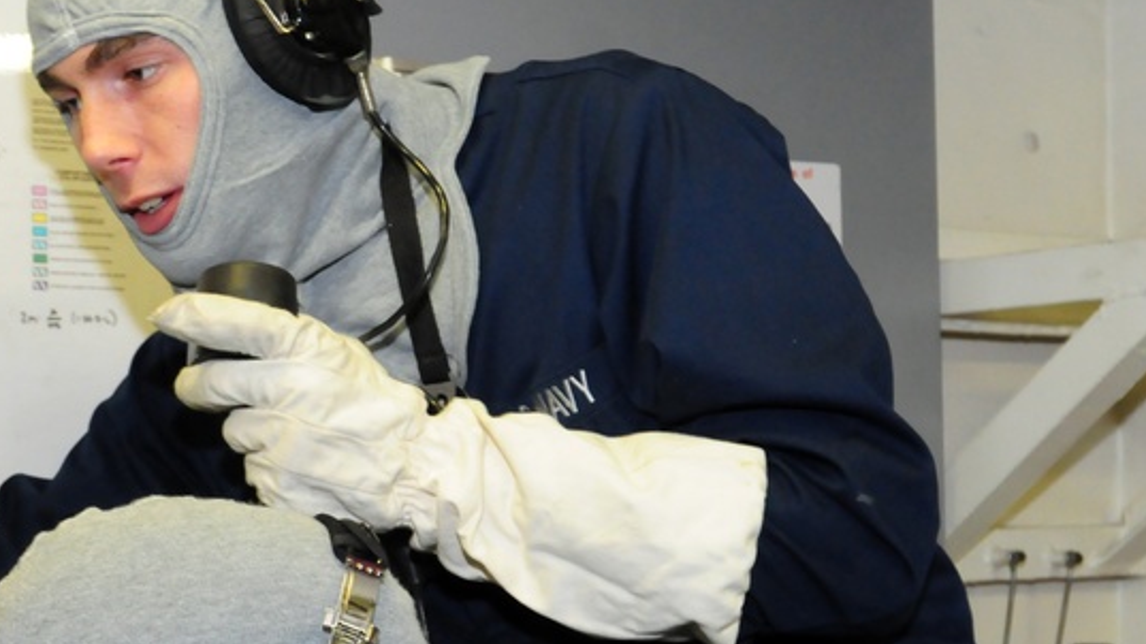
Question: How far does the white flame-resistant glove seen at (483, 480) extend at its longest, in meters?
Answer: Approx. 0.34 m.

